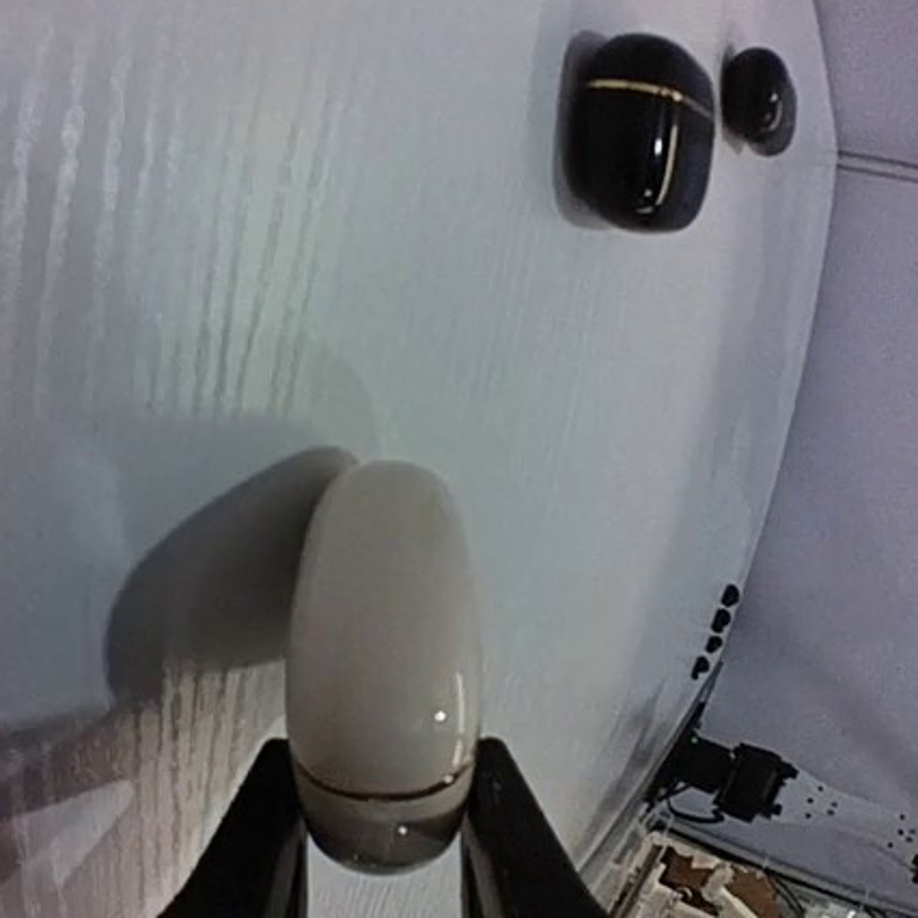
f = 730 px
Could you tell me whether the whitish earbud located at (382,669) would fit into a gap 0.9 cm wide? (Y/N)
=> N
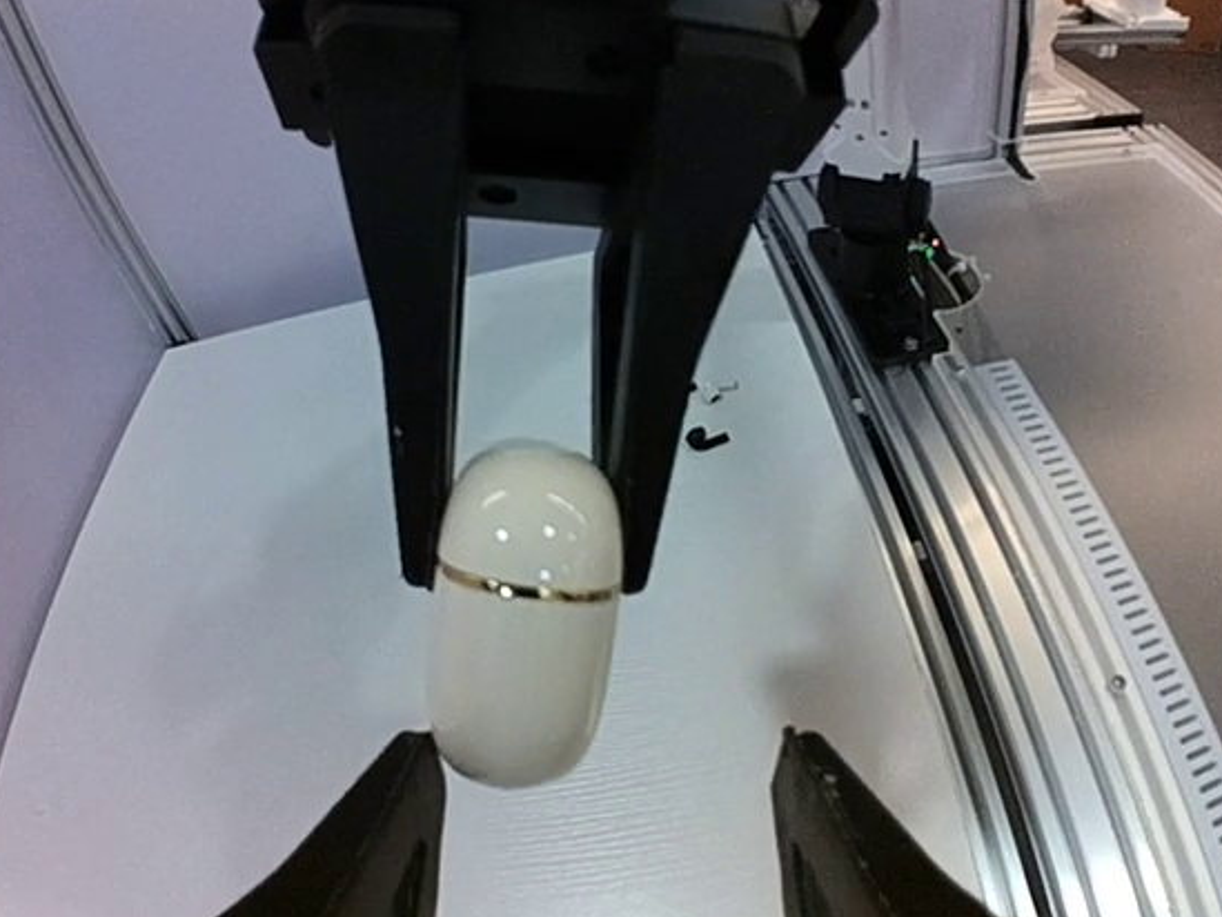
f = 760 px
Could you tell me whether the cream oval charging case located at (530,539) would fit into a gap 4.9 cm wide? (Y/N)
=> Y
